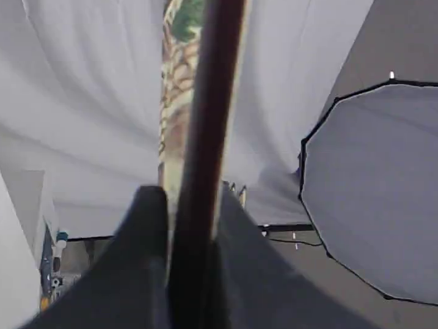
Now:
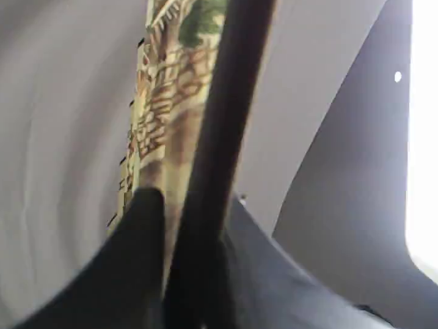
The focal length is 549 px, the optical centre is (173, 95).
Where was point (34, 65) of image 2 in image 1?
out of view
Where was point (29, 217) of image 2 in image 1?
[125, 10]
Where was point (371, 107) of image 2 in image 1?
out of view
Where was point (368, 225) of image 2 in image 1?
out of view
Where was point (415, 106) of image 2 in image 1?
out of view
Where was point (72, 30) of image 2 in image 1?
out of view
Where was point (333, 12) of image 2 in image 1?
out of view
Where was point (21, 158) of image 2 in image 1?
out of view
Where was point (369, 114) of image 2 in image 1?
out of view
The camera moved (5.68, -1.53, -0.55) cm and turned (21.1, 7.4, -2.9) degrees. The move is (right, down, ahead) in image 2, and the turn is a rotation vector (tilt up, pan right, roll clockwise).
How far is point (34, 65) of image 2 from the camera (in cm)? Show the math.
Match in image 1: out of view, so can't triangulate
Estimated depth ≈ 127.7 cm
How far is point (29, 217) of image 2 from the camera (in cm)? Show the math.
Match in image 1: (125, 10)
Lens distortion: small
Without the rotation = (125, 10) rotated by (-21.1, -7.4, 2.9) degrees = (50, 211)
Disparity in x = 50 - 29 = 21 px
Pixels from centre = 50 - 173 = -123 px
Depth = (focal length · move right - pixels from centre · move ahead) / disparity = (549 · 5.68 - (-123) · (-0.55)) / 21 = (3118.32 - 67.65) / 21 = 3050.67 / 21 = 145.3 cm
